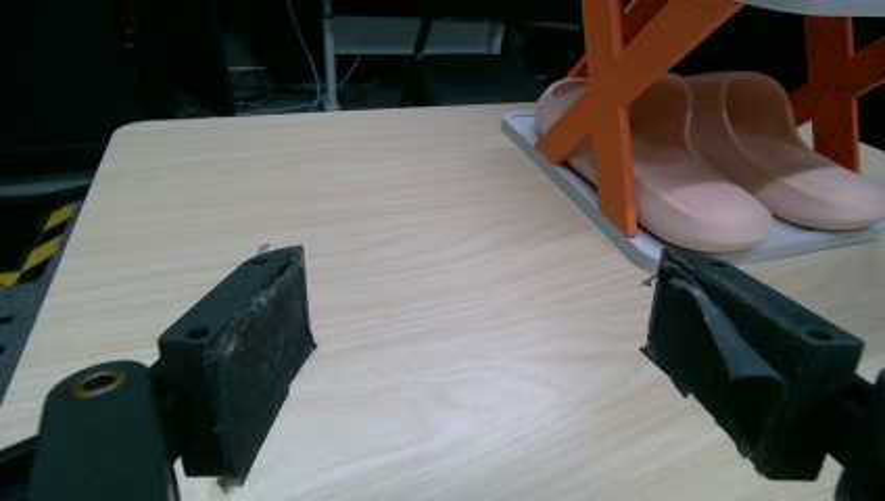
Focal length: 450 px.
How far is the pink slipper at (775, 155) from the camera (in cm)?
34.6
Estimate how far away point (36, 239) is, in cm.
113.7
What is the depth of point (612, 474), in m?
0.193
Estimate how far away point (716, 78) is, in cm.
38.5
